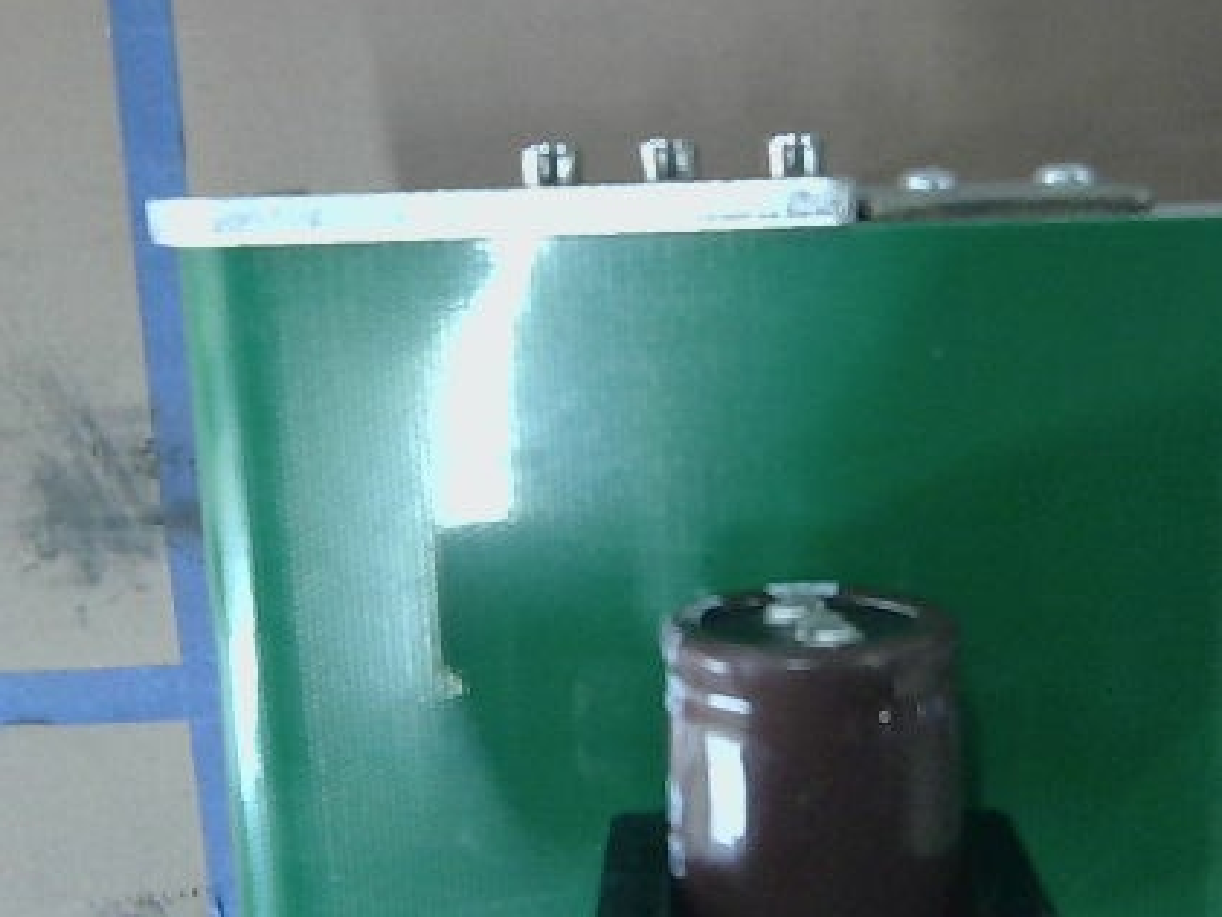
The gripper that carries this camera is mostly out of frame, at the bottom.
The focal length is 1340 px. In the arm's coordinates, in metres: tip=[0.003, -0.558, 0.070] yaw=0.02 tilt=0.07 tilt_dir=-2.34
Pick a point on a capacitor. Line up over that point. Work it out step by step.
Capacitor: at (808, 828)
Going straight down, the gripper lands at: (805, 895)
Offset right in the image ≈ -0.001 m
Offset up in the image ≈ 0.022 m
Image right, in the arm's axes = (cos(yaw), sin(yaw)) = (cos(0.02), sin(0.02)) = (1.000, 0.020)
Image up, in the arm's axes = (-sin(yaw), cos(yaw)) = (-0.020, 1.000)
Move = offset right × image right + offset up × image up = -0.001 × (1.000, 0.020) + 0.022 × (-0.020, 1.000) = (-0.001, 0.022) m
New position = tip + move = (0.003, -0.558) + (-0.001, 0.022) = (0.002, -0.536) m
Distance to move = √((-0.001)² + 0.022²) = 0.022 m
Lined up before moving (within 0.02 m)? 0.022 ≥ 0.02, so no
